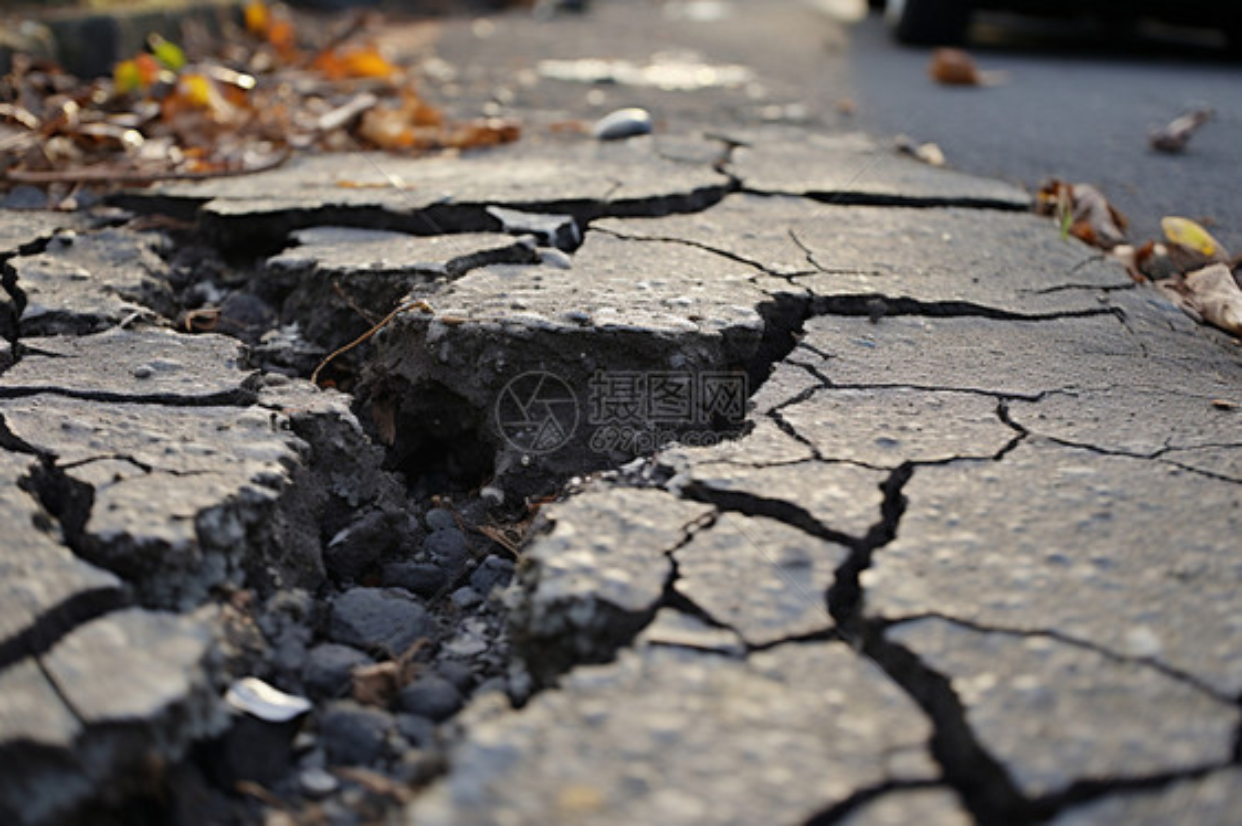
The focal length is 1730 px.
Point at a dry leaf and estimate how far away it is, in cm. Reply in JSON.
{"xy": [1083, 213], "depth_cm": 127.8}
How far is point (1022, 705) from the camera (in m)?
0.762
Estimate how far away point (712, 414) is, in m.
0.972
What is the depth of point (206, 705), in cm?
78.5
